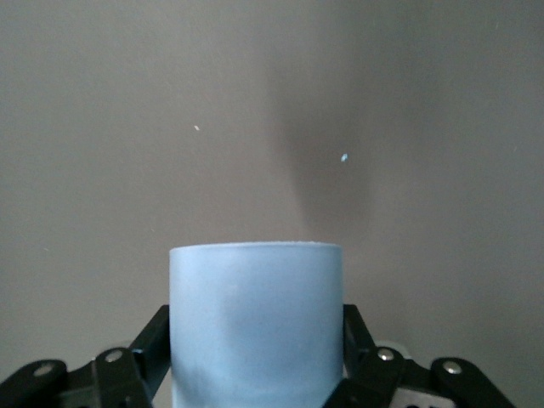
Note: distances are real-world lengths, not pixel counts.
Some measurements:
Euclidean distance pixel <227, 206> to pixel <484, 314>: 279 millimeters.
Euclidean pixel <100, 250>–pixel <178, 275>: 267 millimeters.
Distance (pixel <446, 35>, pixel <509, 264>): 233 millimeters.
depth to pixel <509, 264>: 321 millimeters.
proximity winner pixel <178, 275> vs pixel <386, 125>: Pixel <178, 275>.
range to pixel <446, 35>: 315 millimeters.
